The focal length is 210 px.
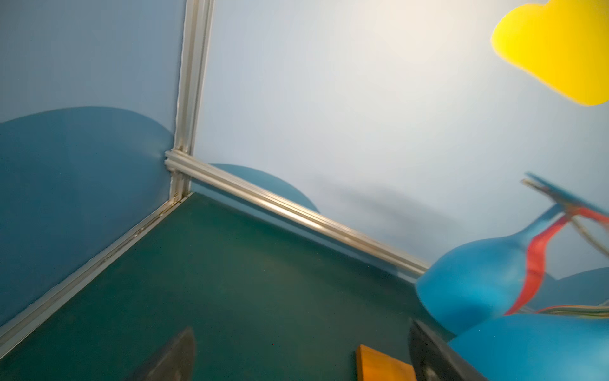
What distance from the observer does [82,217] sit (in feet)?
1.054

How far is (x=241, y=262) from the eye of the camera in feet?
1.350

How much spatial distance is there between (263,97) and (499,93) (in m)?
0.442

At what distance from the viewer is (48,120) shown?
0.781ft

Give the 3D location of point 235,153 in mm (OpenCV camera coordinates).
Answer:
(-155, -119, 506)

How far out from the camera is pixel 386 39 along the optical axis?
0.372m

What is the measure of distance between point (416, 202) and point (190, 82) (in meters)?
0.550

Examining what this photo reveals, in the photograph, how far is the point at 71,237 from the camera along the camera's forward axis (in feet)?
1.026

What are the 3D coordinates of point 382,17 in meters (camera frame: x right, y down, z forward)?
(0.138, -0.298, 0.360)

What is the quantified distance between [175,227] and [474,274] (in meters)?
0.470

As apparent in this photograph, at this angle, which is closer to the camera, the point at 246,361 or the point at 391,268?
the point at 246,361

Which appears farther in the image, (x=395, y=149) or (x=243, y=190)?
(x=243, y=190)

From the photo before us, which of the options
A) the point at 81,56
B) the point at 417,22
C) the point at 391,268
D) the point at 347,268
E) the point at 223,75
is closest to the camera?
the point at 81,56

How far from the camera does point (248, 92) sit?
43.8 centimetres

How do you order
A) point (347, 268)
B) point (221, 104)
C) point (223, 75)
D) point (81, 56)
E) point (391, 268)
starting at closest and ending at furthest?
point (81, 56)
point (223, 75)
point (221, 104)
point (347, 268)
point (391, 268)

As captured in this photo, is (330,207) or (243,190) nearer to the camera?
(243,190)

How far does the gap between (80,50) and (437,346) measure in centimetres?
40.7

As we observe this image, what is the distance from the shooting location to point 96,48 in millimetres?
261

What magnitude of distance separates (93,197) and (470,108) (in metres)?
0.665

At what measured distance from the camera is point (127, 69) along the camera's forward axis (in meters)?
0.308

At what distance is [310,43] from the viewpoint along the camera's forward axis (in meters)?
0.387

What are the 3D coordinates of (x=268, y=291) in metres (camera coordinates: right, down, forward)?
(-0.058, 0.144, 0.390)

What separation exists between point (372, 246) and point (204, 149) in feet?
1.540
